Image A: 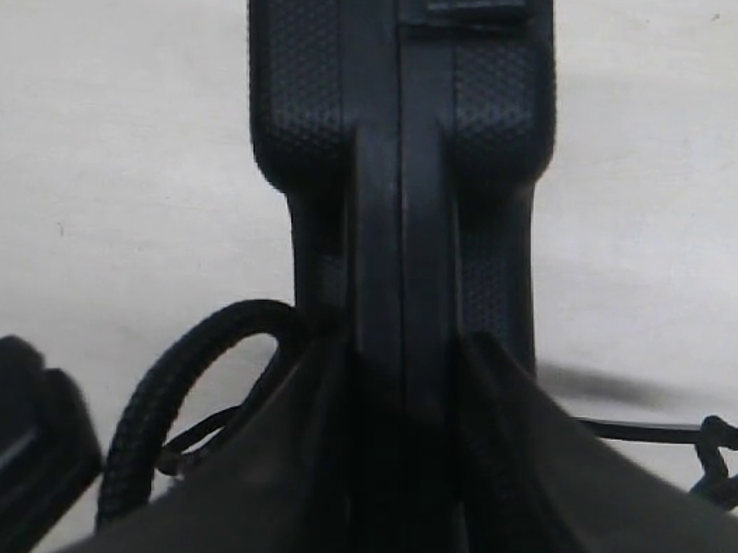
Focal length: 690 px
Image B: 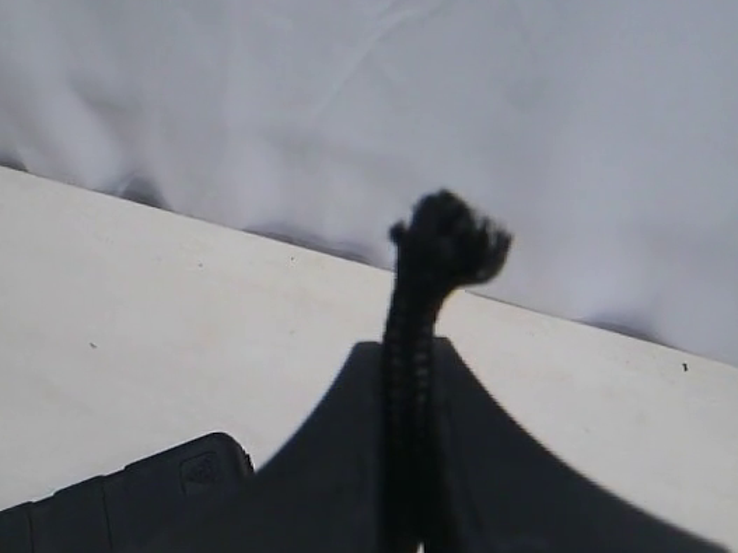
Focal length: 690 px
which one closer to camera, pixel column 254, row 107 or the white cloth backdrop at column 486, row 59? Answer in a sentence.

For pixel column 254, row 107 versus the white cloth backdrop at column 486, row 59, closer to the camera is the white cloth backdrop at column 486, row 59.

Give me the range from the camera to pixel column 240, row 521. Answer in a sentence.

The distance between the lens and pixel column 240, row 521 is 6.6 cm.

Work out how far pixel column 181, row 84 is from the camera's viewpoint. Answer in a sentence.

In this image, the depth of pixel column 181, row 84 is roughly 47.0 cm.

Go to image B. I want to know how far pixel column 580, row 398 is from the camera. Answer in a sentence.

The camera is separated from pixel column 580, row 398 by 51.9 cm.

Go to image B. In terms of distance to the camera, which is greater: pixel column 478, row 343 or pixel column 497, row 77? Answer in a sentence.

Of pixel column 478, row 343 and pixel column 497, row 77, the one with the larger depth is pixel column 478, row 343.

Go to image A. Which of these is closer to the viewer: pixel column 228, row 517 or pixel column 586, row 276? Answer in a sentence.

Of pixel column 228, row 517 and pixel column 586, row 276, nearest the camera position is pixel column 228, row 517.

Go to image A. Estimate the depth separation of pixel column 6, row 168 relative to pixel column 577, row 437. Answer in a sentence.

With pixel column 577, row 437 set to zero depth, pixel column 6, row 168 sits at 26.4 cm.

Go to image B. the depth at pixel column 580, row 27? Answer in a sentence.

Looking through the camera, pixel column 580, row 27 is about 35.8 cm away.

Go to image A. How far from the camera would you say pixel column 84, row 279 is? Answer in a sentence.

From where the picture was taken, pixel column 84, row 279 is about 34.4 cm away.

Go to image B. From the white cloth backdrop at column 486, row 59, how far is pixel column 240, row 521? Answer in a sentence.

The white cloth backdrop at column 486, row 59 and pixel column 240, row 521 sit about 36.5 cm from each other.

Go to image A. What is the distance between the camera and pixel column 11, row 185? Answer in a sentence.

Pixel column 11, row 185 has a depth from the camera of 34.7 cm.

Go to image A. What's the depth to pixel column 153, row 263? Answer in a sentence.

The scene depth at pixel column 153, row 263 is 34.0 cm.

